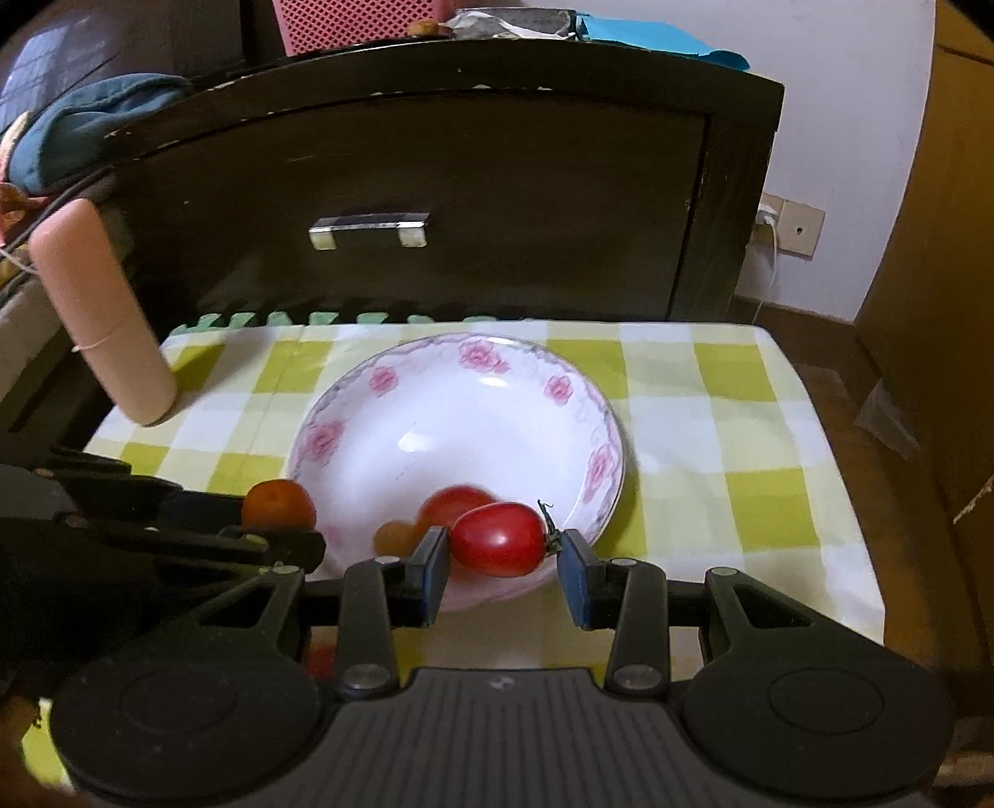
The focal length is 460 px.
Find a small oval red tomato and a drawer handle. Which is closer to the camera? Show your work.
Small oval red tomato: pixel (498, 539), depth ≈ 13.3 cm
Drawer handle: pixel (367, 228), depth ≈ 29.2 cm
Comparison: 13.3 < 29.2
Answer: small oval red tomato
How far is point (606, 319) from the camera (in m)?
0.34
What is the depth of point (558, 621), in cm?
21.1
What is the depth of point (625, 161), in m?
0.25
